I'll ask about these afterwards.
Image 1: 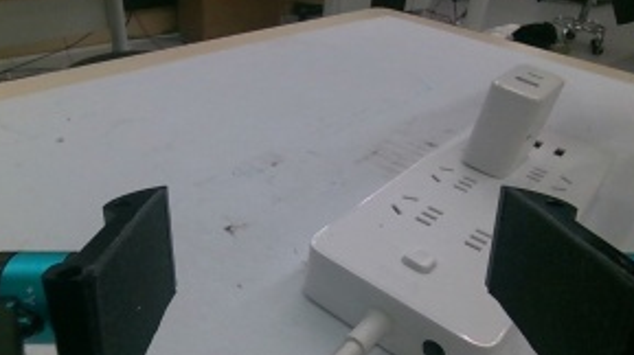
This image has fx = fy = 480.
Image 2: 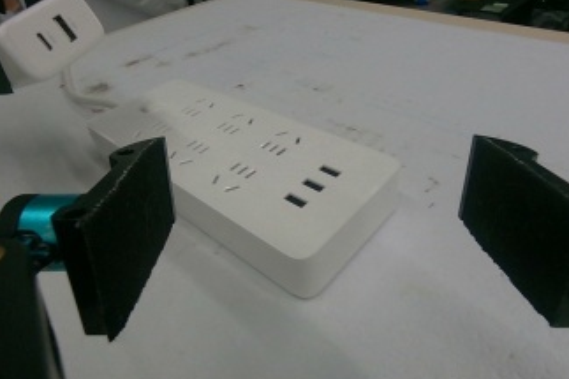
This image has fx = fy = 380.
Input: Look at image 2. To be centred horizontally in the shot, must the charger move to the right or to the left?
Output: right
